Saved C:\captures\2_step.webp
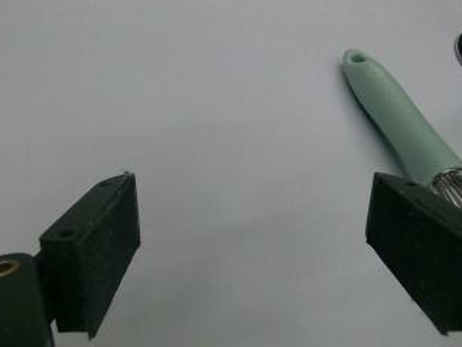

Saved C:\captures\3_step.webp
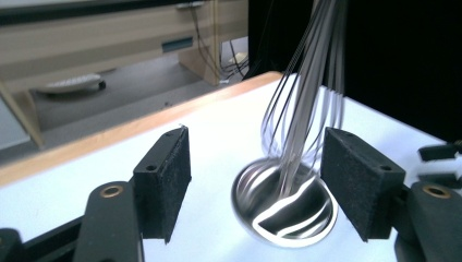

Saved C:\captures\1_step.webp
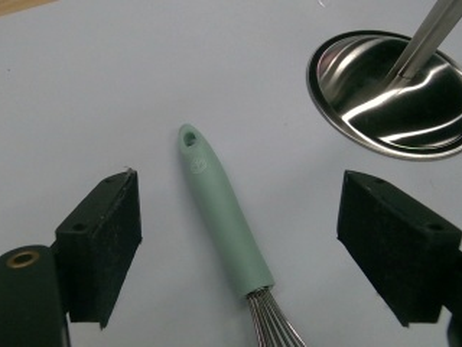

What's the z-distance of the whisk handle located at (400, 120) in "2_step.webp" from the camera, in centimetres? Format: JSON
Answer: {"result_cm": 18.6}
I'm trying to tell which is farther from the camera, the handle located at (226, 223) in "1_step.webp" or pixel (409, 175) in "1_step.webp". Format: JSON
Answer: {"result": "pixel (409, 175) in \"1_step.webp\""}
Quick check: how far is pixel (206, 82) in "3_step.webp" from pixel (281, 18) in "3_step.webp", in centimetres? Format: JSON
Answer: {"result_cm": 92.0}
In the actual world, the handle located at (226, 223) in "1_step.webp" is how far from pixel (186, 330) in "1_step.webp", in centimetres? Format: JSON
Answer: {"result_cm": 6.4}
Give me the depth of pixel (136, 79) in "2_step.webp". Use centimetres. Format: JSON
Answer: {"result_cm": 21.0}
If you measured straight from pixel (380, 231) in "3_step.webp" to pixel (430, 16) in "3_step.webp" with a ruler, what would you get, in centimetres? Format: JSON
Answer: {"result_cm": 94.3}
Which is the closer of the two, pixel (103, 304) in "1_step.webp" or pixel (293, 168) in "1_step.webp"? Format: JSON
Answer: {"result": "pixel (103, 304) in \"1_step.webp\""}
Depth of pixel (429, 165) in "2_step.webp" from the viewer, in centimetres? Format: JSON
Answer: {"result_cm": 16.5}
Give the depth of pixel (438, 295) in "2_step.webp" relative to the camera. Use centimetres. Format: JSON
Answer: {"result_cm": 7.3}
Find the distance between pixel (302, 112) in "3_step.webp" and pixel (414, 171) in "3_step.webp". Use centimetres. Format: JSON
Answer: {"result_cm": 26.2}
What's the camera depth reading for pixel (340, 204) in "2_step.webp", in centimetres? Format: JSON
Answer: {"result_cm": 17.3}
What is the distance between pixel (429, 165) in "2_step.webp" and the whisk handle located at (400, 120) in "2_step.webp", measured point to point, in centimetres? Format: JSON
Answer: {"result_cm": 3.4}
